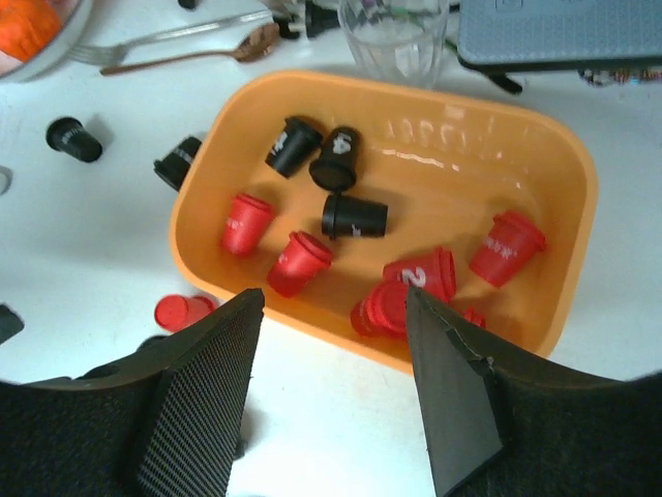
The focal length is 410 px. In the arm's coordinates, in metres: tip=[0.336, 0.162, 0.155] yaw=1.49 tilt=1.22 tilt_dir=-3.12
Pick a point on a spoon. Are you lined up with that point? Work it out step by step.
Spoon: at (263, 38)
Going straight down, the gripper lands at: (372, 337)
Offset right in the picture ≈ -0.093 m
Offset up in the picture ≈ 0.267 m
Picture right, in the arm's axes = (cos(yaw), sin(yaw)) = (cos(1.49), sin(1.49)) = (0.081, 0.997)
Picture up, in the arm's axes = (-sin(yaw), cos(yaw)) = (-0.997, 0.081)
Move = offset right * picture right + offset up * picture up = -0.093 * (0.081, 0.997) + 0.267 * (-0.997, 0.081) = (-0.274, -0.071) m
Target = tip + move = (0.336, 0.162) + (-0.274, -0.071) = (0.062, 0.091) m
Length of the move = sqrt((-0.274)^2 + (-0.071)^2) = 0.283 m
Lined up (within 0.02 m)? 0.283 >= 0.02, so no
